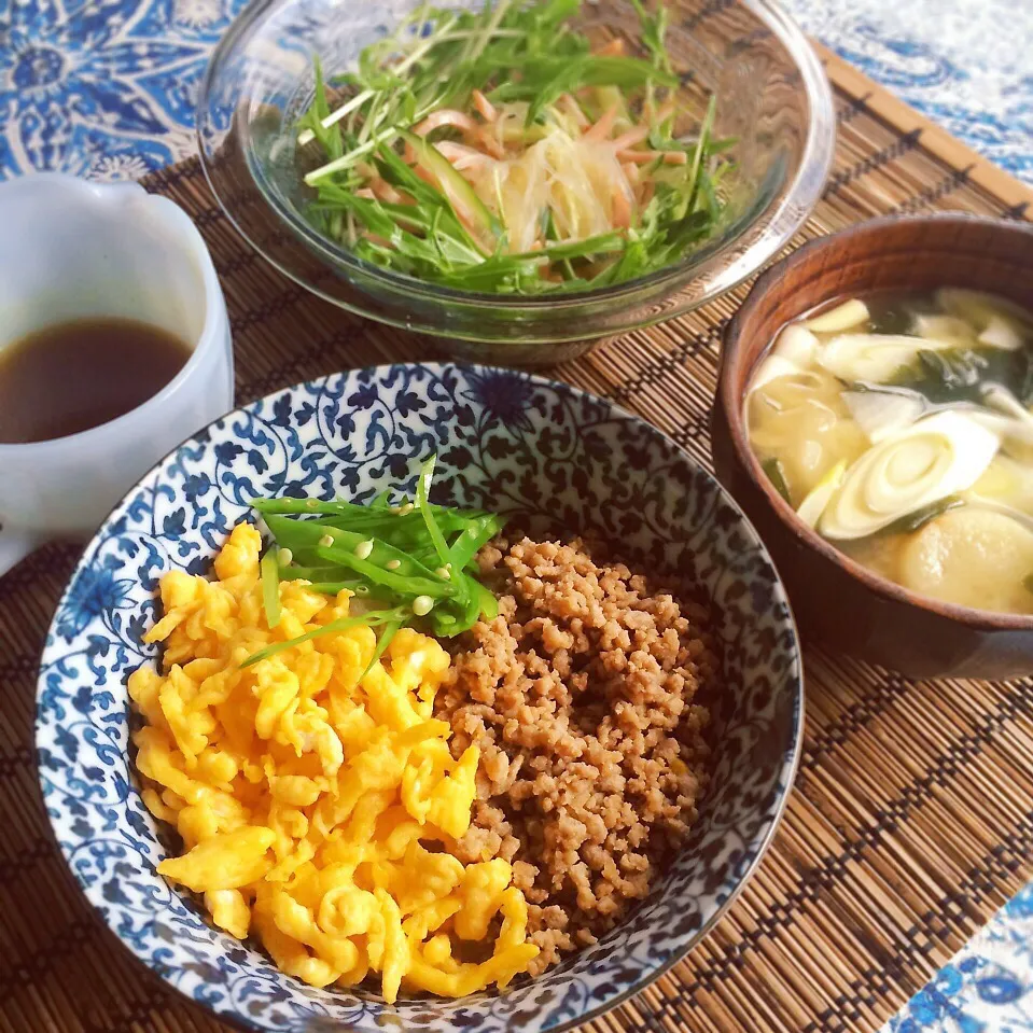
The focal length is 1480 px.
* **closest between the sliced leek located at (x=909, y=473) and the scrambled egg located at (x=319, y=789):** scrambled egg
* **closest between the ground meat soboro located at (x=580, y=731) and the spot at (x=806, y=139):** ground meat soboro located at (x=580, y=731)
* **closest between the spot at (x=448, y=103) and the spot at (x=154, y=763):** spot at (x=154, y=763)
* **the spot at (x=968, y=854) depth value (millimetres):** 314
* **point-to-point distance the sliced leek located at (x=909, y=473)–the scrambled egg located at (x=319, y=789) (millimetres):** 153
